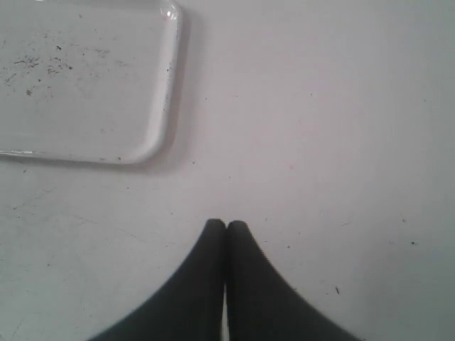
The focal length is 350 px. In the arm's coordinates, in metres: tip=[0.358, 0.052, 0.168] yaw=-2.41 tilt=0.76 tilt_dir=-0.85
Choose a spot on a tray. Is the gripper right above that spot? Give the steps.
Tray: at (87, 65)
Where the gripper would land: (219, 280)
Error right in the picture ≈ -0.129 m
Error up in the picture ≈ 0.193 m
Picture right, in the arm's axes = (cos(yaw), sin(yaw)) = (cos(-2.41), sin(-2.41)) = (-0.744, -0.668)
Picture up, in the arm's axes = (-sin(yaw), cos(yaw)) = (0.668, -0.744)
Move = error right * picture right + error up * picture up = -0.129 * (-0.744, -0.668) + 0.193 * (0.668, -0.744) = (0.225, -0.057) m
Goal = tip + move = (0.358, 0.052) + (0.225, -0.057) = (0.583, -0.005) m
Length of the move = sqrt(0.225^2 + (-0.057)^2) = 0.232 m
Lined up (within 0.02 m)? 0.232 >= 0.02, so no
